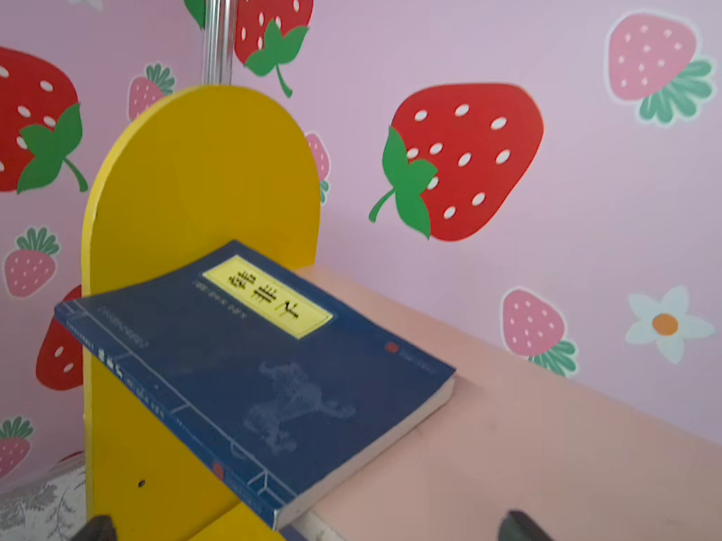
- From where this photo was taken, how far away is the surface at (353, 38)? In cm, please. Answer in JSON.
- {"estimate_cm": 61.2}
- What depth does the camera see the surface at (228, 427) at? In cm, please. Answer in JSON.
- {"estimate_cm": 18.5}
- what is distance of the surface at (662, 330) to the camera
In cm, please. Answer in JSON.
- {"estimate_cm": 45.5}
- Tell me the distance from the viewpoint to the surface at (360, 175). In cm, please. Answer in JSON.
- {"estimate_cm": 63.3}
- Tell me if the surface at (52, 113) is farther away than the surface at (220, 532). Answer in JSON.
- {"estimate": true}
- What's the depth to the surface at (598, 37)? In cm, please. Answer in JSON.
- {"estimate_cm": 45.6}
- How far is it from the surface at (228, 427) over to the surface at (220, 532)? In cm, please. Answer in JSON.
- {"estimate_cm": 27.8}
